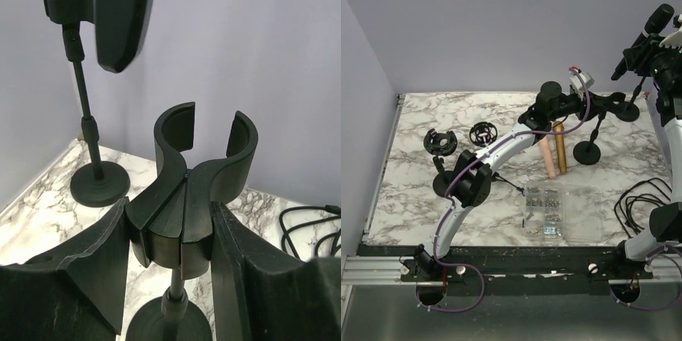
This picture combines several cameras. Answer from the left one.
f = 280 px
What's the z-distance of the black stand clip at (192, 178) from the camera in meters?

roughly 0.141 m

distance camera the point at (236, 268)
[meters]

roughly 0.075 m

Estimate the real-world distance between the point at (9, 46) and the black stand clip at (192, 178). [meters]

roughly 0.428 m

Can you tell how far the point at (297, 191) is from the camera in meters?

roughly 0.556 m

Out of the point at (323, 305) and the point at (69, 153), which one is the farther away?

the point at (69, 153)

how much further is the point at (150, 165) than the point at (241, 24) from the cam
[meters]

roughly 0.186 m

